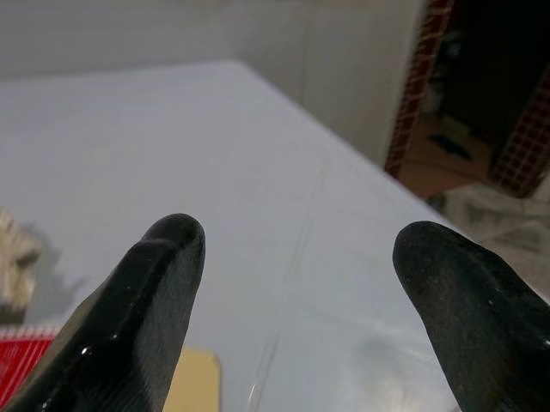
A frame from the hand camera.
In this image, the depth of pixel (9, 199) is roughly 31.7cm.
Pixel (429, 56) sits 90.6cm from the camera.
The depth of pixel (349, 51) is 84.4cm.
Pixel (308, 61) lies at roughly 82.5cm from the camera.
